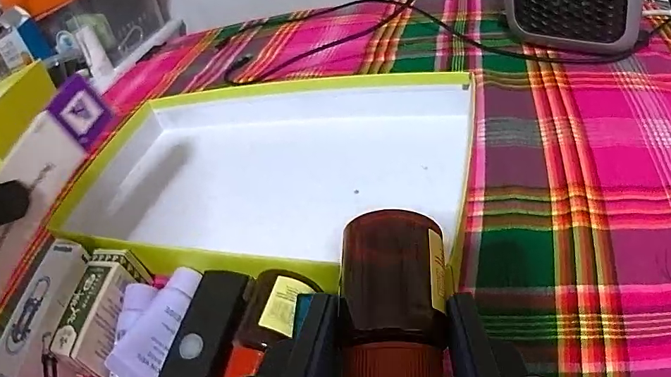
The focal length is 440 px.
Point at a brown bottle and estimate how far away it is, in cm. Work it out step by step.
Location: (393, 272)
Edges: (340, 313), (445, 313)
Span in the image = 445 - 340 = 105 px
True span ≈ 2.8 cm
Depth = focal length × true span / span in the image = 440 × 2.8 / 105 = 11.7 cm
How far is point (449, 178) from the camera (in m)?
0.25
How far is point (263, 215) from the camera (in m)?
0.25
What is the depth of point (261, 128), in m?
0.32
